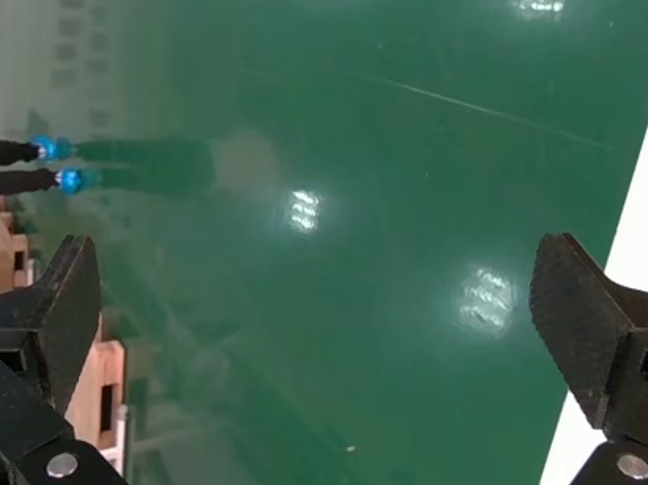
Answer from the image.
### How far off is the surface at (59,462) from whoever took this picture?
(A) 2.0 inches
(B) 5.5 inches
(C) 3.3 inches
C

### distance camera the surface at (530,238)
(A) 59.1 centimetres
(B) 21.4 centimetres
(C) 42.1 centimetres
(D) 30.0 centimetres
C

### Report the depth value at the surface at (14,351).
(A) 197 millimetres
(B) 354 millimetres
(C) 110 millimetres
C

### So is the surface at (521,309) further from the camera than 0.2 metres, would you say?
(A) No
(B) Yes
B

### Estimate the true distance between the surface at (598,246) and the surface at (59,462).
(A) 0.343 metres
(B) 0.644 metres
A

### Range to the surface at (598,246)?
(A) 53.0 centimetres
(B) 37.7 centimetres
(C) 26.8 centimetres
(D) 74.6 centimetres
B

